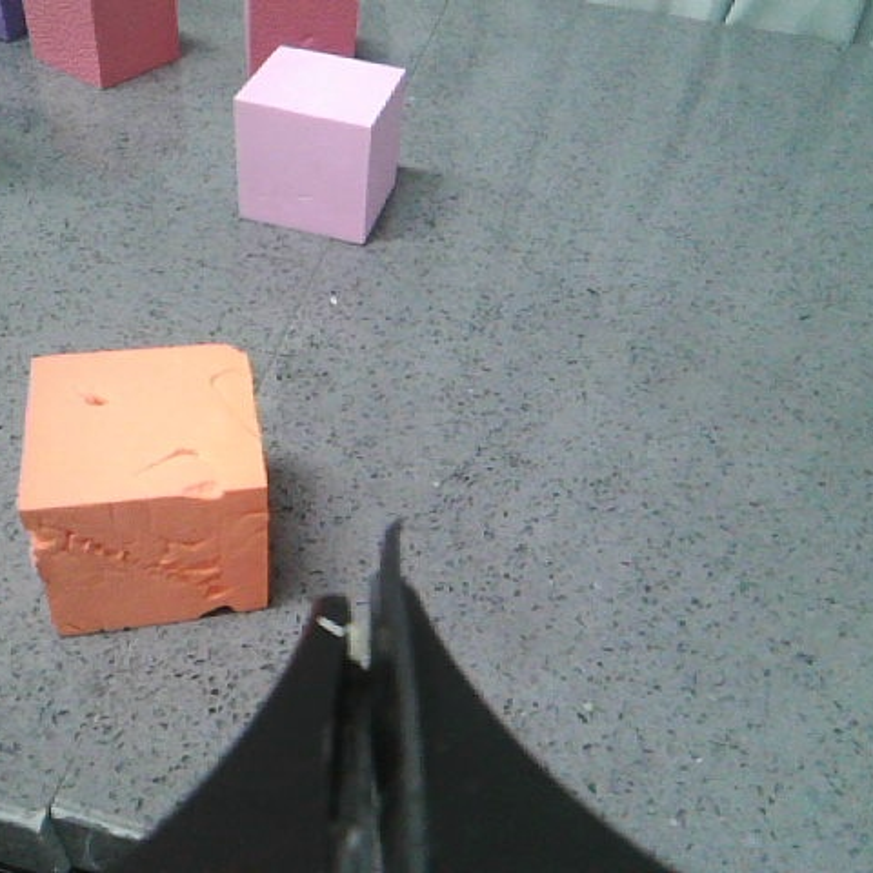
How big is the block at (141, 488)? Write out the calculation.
Physical size ≈ 8.1 cm
Endpoints: (130, 350), (153, 622)
Size in pixels = √((153 - 130)² + (622 - 350)²) = 273 px
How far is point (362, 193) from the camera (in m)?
0.402
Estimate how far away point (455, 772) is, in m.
0.074
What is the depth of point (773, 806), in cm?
24.5
